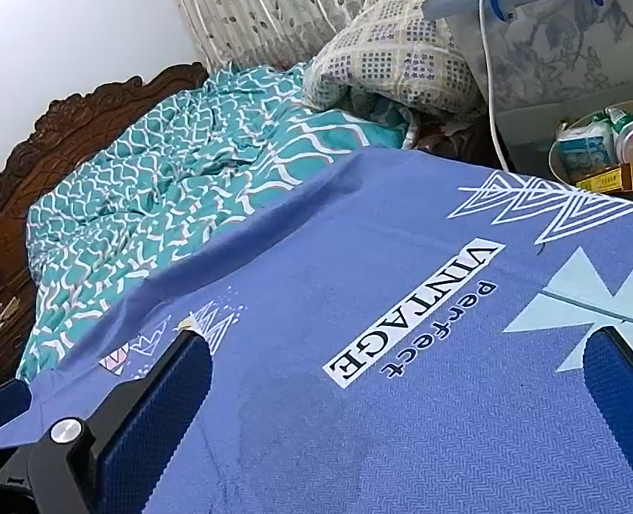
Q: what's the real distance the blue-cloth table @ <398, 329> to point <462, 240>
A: 10.9 cm
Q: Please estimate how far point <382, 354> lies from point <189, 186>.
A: 108.9 cm
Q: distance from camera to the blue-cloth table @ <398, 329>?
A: 33.7 cm
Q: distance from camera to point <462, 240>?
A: 38.8 cm
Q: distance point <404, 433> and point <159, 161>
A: 183.2 cm
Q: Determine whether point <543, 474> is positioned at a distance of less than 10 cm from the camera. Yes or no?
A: No
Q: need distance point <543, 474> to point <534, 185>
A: 27.8 cm
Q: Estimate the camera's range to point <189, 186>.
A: 129.1 cm
